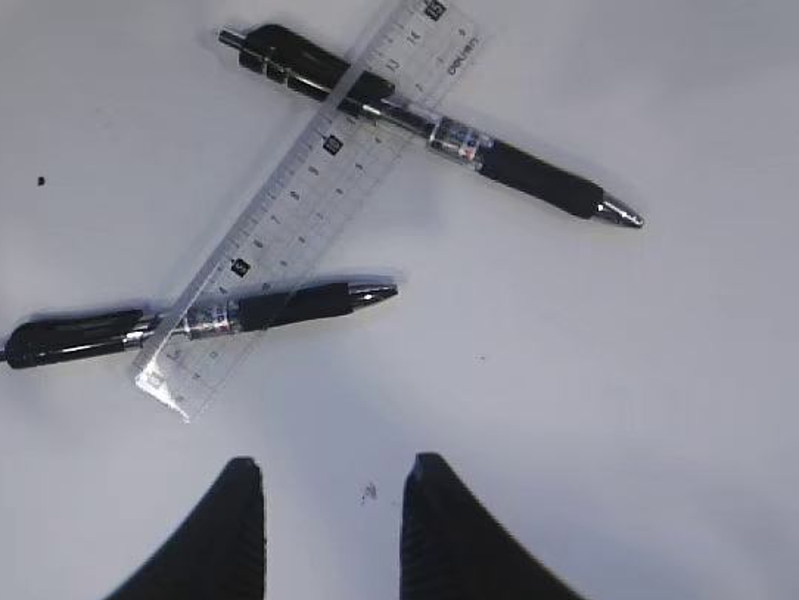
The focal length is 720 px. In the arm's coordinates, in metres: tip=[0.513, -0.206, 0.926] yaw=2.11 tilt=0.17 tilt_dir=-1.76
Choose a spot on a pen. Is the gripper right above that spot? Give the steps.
Pen: at (274, 52)
Going straight down, the gripper lands at: (369, 286)
Offset right in the picture ≈ -0.031 m
Offset up in the picture ≈ 0.073 m
Picture right, in the arm's axes = (cos(yaw), sin(yaw)) = (cos(2.11), sin(2.11)) = (-0.513, 0.858)
Picture up, in the arm's axes = (-sin(yaw), cos(yaw)) = (-0.858, -0.513)
Move = offset right × picture right + offset up × picture up = -0.031 × (-0.513, 0.858) + 0.073 × (-0.858, -0.513) = (-0.047, -0.064) m
Target = tip + move = (0.513, -0.206) + (-0.047, -0.064) = (0.466, -0.270) m
Length of the move = √((-0.047)² + (-0.064)²) = 0.079 m
Lined up (within 0.02 m)? 0.079 ≥ 0.02, so no
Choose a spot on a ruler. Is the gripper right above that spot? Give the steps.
Ruler: at (422, 47)
Going straight down, the gripper lands at: (369, 286)
Offset right in the picture ≈ 0.014 m
Offset up in the picture ≈ 0.074 m
Picture right, in the arm's axes = (cos(yaw), sin(yaw)) = (cos(2.11), sin(2.11)) = (-0.513, 0.858)
Picture up, in the arm's axes = (-sin(yaw), cos(yaw)) = (-0.858, -0.513)
Move = offset right × picture right + offset up × picture up = 0.014 × (-0.513, 0.858) + 0.074 × (-0.858, -0.513) = (-0.071, -0.026) m
Target = tip + move = (0.513, -0.206) + (-0.071, -0.026) = (0.442, -0.232) m
Length of the move = √((-0.071)² + (-0.026)²) = 0.076 m
Lined up (within 0.02 m)? 0.076 ≥ 0.02, so no
